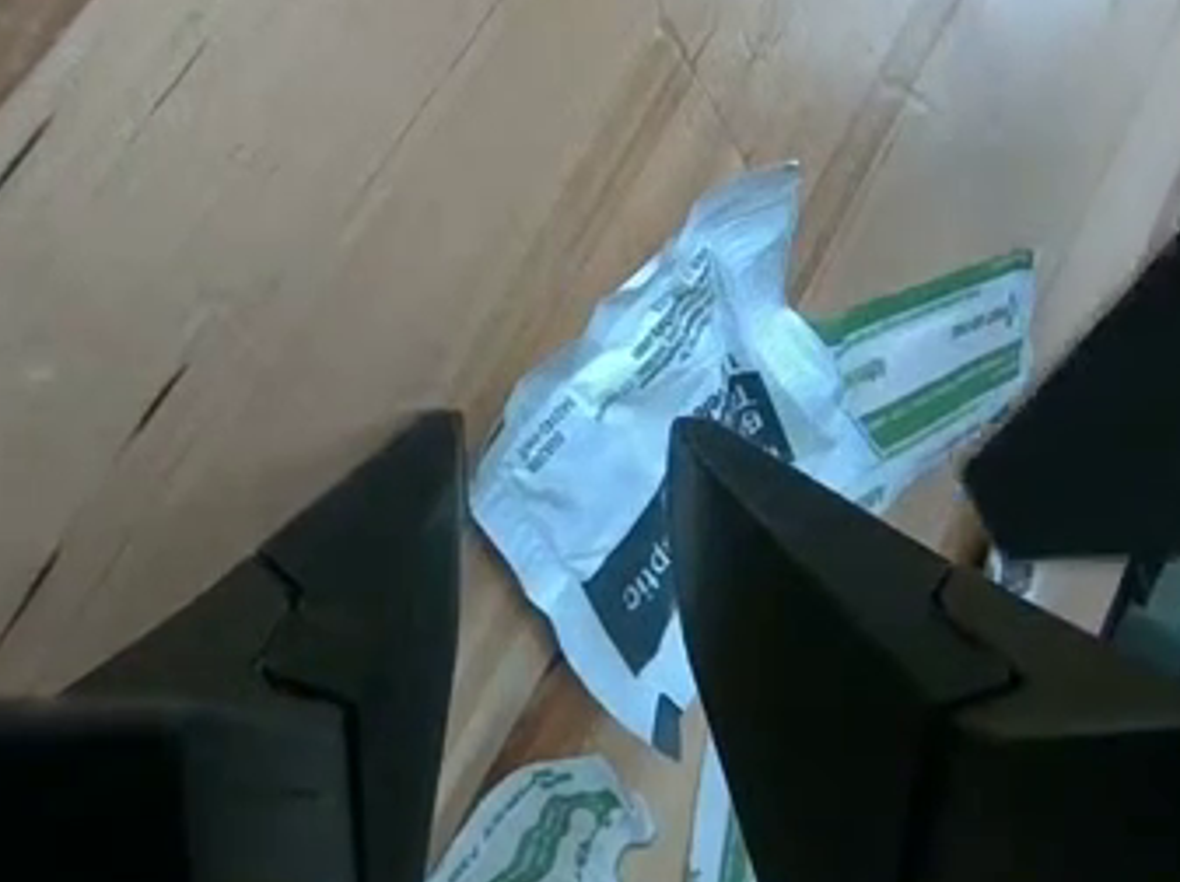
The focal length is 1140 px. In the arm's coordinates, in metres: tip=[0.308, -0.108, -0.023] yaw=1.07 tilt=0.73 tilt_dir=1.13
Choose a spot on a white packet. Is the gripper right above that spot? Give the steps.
White packet: pixel (611, 449)
Spot straight below the gripper: (530, 461)
Offset right in the image ≈ 0.010 m
Offset up in the image ≈ -0.002 m
Image right, in the arm's axes = (cos(yaw), sin(yaw)) = (cos(1.07), sin(1.07)) = (0.480, 0.877)
Image up, in the arm's axes = (-sin(yaw), cos(yaw)) = (-0.877, 0.480)
Move = offset right · image right + offset up · image up = 0.010 · (0.480, 0.877) + (-0.002) · (-0.877, 0.480) = (0.007, 0.008) m
Goal = tip + move = (0.308, -0.108) + (0.007, 0.008) = (0.315, -0.100) m
Length of the move = √(0.007² + 0.008²) = 0.011 m
Lined up (within 0.02 m)? 0.011 < 0.02, so yes
